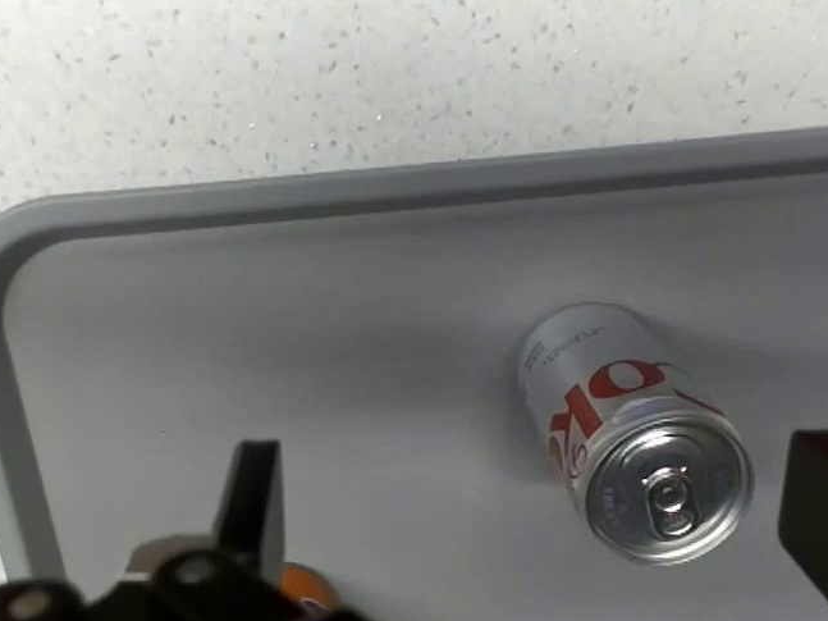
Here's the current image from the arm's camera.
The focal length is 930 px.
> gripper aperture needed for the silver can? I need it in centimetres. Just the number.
5.1
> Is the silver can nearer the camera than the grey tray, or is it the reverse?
silver can
